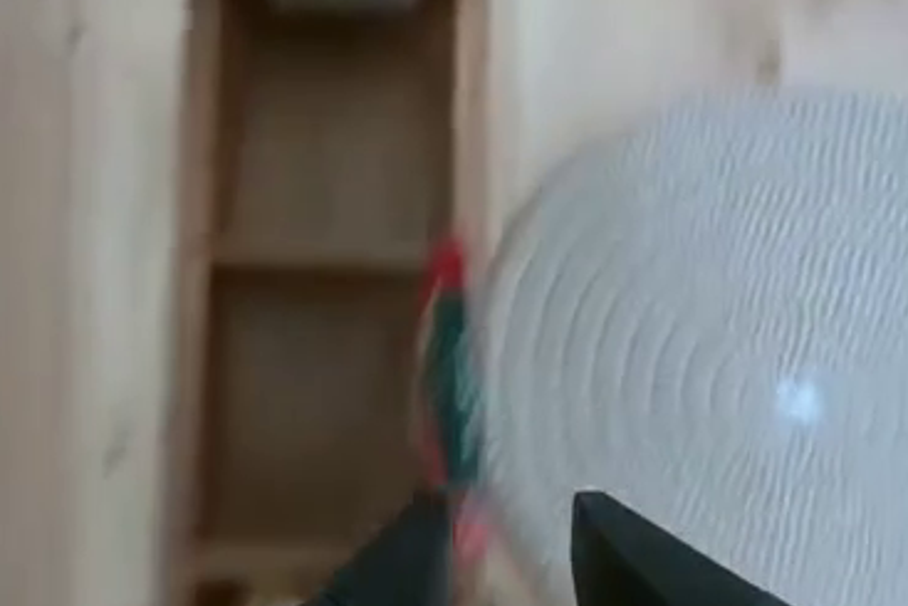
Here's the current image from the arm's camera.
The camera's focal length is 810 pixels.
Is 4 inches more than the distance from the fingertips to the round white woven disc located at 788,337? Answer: no
